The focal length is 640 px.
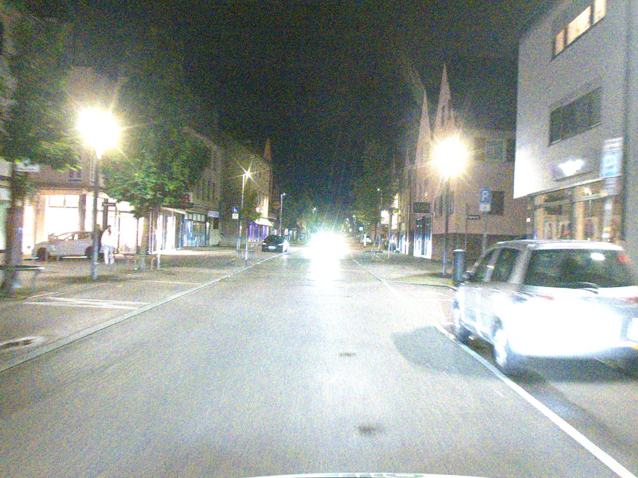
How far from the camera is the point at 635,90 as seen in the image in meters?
15.8

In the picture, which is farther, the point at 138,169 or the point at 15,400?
the point at 138,169

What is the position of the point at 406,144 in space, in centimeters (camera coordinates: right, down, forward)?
(812, -828, 5914)

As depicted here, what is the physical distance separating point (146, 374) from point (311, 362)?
200 cm

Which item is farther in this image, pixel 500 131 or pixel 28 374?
pixel 500 131

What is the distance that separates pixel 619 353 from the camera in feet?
22.6

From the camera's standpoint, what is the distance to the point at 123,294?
52.6 ft

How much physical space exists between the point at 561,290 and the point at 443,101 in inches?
1444

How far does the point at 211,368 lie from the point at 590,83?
15.3 metres

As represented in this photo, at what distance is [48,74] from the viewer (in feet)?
47.9

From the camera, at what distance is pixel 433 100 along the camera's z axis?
157ft

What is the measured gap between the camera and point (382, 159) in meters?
41.4

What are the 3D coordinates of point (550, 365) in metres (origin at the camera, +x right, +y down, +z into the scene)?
(2.62, 1.37, 7.22)

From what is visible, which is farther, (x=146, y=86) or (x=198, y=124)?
(x=198, y=124)

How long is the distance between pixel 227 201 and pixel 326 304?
53.2m

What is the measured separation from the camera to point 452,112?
127ft

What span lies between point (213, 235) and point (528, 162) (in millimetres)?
43897

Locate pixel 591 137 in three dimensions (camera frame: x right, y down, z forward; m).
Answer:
(7.84, -2.79, 18.30)

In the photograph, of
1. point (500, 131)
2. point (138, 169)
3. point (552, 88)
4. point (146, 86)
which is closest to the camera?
point (552, 88)

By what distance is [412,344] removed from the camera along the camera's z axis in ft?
31.1

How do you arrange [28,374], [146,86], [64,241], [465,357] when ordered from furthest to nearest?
1. [64,241]
2. [146,86]
3. [465,357]
4. [28,374]

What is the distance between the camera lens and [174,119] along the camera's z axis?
24567 mm

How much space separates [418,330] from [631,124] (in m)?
8.95
